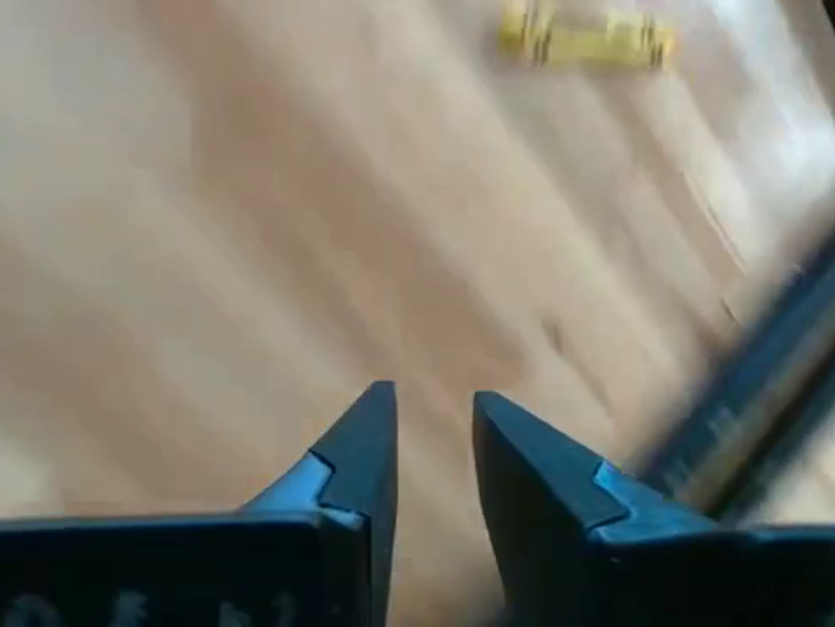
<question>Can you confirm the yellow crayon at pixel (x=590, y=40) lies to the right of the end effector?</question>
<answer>Yes.</answer>
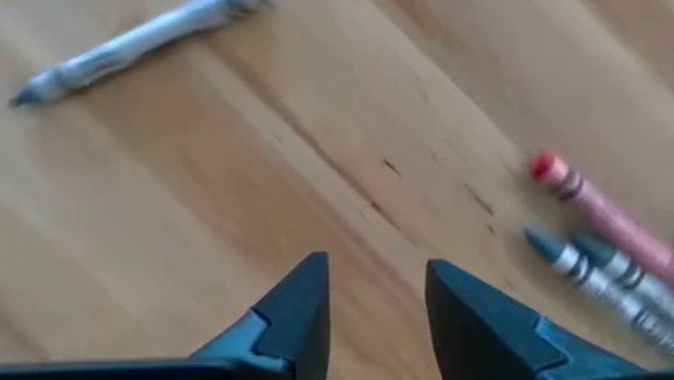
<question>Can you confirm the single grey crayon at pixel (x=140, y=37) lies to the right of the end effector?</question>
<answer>No.</answer>
